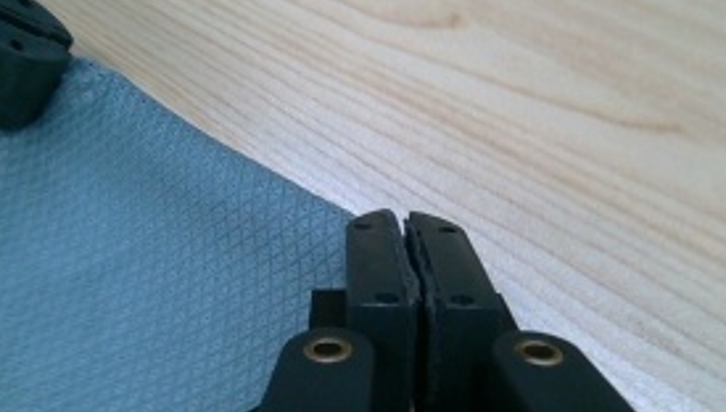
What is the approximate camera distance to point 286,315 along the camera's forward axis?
4.05 inches

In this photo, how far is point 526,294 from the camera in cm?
12.5

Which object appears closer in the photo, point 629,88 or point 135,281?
point 135,281

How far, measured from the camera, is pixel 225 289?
107 millimetres

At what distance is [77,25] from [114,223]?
7.9 centimetres

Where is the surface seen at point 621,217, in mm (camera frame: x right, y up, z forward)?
(60, -3, 135)

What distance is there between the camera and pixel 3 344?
116 mm

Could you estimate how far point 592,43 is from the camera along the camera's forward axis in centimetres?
16.2

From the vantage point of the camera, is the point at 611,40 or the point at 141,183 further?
the point at 611,40

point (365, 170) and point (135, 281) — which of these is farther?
point (365, 170)

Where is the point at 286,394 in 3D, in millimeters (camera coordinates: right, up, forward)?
(-8, -20, 60)

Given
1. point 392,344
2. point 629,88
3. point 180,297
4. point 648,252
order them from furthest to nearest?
1. point 629,88
2. point 648,252
3. point 180,297
4. point 392,344

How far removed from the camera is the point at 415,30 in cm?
16.5

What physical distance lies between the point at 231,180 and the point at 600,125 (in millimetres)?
93

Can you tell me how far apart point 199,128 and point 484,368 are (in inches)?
3.99

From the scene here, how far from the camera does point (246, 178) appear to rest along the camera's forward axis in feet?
0.402

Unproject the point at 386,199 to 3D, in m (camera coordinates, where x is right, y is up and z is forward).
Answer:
(0.006, 0.001, 0.137)

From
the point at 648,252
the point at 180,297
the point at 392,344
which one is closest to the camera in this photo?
the point at 392,344

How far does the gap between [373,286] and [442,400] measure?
1.8cm

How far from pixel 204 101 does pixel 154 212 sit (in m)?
0.044

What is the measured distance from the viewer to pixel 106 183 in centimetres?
12.7

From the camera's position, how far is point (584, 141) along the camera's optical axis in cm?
14.6

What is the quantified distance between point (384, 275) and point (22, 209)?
89 mm
